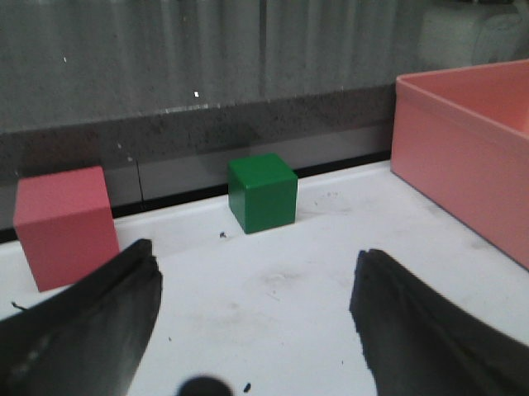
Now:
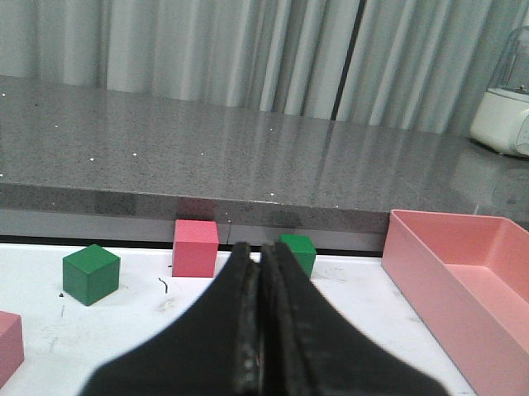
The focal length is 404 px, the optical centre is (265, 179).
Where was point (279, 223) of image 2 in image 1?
[222, 141]
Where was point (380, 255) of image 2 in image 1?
[386, 156]
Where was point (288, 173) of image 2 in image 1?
[217, 62]
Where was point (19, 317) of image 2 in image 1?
out of view
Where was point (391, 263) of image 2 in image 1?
[410, 163]
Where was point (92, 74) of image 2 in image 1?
out of view
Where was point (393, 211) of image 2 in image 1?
[400, 80]
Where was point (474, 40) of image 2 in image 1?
out of view
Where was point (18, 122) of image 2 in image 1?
out of view
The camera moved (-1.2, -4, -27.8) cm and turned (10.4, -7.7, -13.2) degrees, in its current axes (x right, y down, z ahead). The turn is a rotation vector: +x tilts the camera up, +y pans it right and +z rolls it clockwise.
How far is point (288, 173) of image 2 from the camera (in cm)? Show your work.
Match in image 1: (217, 62)
Lens distortion: small
With the camera's turn undone = (217, 62) rotated by (-10.4, 7.7, 13.2) degrees = (291, 137)
Shift in y = 137 - 173 = -36 px
Pixels from centre = 137 - 179 = -42 px
Depth = (focal length * move down - pixels from centre * move ahead) / shift = (404 * (-4) - (-42) * (-27.8)) / (-36) = (-1616 - 1167.6) / (-36) = -2783.6 / (-36) = 77.3 cm
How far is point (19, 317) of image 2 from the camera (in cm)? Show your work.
Match in image 1: out of view, so can't triangulate
Depth: about 38.7 cm
